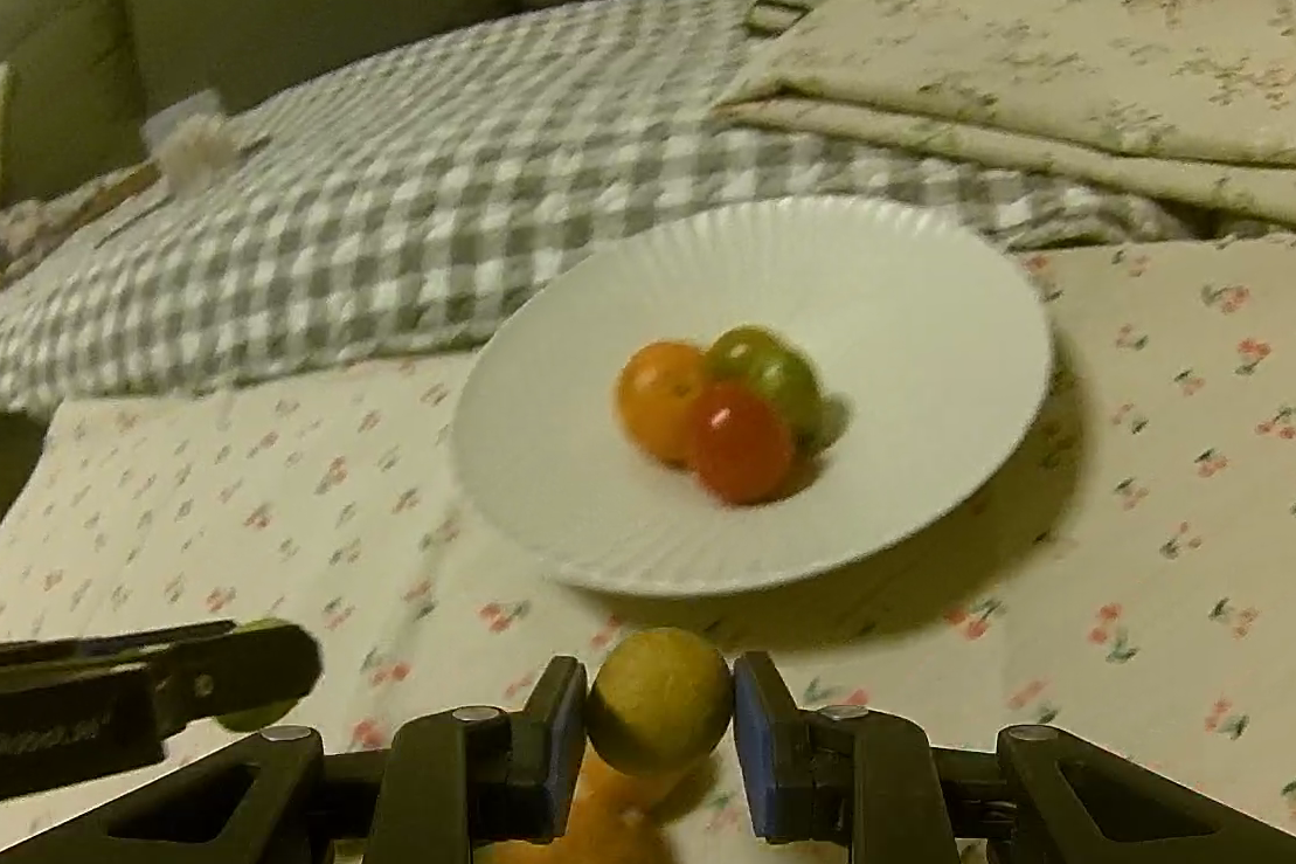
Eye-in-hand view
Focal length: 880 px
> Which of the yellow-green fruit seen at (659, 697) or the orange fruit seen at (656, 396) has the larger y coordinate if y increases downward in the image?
the yellow-green fruit
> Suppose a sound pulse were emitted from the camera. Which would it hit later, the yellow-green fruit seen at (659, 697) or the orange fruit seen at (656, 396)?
the orange fruit
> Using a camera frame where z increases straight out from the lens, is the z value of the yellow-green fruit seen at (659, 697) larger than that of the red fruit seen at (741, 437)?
no
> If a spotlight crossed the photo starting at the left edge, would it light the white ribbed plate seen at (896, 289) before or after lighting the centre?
after
